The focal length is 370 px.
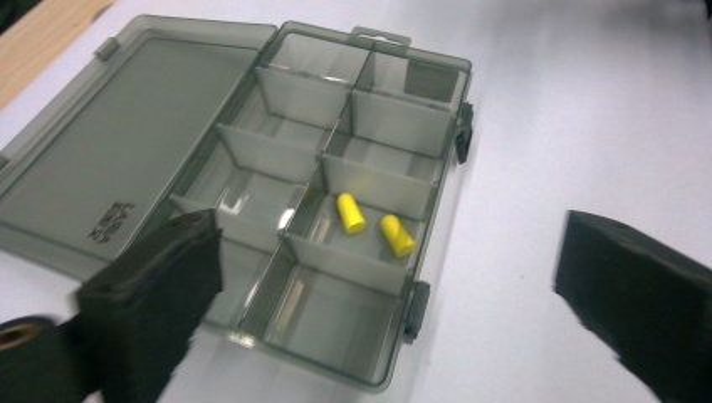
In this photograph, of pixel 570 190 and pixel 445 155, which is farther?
pixel 570 190

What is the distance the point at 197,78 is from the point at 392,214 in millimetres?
178

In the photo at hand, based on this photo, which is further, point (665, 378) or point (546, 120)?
point (546, 120)

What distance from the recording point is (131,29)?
292 millimetres

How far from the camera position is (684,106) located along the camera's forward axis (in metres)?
0.273

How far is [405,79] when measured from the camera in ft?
0.837

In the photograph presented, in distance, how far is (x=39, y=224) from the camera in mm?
213

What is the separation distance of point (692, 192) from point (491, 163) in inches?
5.18

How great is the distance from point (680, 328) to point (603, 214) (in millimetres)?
194

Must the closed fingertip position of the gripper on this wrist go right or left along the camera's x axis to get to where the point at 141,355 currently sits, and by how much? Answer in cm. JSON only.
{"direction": "left", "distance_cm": 4.5}

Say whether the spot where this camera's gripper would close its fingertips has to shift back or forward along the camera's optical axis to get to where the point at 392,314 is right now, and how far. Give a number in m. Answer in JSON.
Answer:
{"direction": "forward", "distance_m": 0.082}

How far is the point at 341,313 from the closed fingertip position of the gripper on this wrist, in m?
0.099

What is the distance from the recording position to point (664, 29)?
1.032 ft

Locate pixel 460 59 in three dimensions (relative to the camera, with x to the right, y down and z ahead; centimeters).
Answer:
(6.6, -8.9, 22.8)

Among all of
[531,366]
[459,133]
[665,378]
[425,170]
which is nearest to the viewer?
[665,378]

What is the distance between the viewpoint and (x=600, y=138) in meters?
0.257

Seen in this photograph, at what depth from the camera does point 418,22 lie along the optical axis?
31.4cm

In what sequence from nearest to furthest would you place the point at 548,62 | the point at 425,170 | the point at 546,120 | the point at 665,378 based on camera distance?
the point at 665,378
the point at 425,170
the point at 546,120
the point at 548,62

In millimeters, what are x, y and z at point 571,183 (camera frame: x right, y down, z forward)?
(142, -12, 239)

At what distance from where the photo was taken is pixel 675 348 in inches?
2.50

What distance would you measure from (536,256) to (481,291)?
1.65 inches

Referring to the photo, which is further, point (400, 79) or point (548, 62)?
point (548, 62)

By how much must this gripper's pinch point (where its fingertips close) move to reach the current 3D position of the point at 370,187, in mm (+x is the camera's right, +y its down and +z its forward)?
(-2, -16, 92)

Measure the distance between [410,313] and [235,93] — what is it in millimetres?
162

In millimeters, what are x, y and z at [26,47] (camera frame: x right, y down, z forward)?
(-287, -134, 316)

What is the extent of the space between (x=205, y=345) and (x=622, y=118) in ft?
1.035

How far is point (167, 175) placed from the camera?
0.740 ft
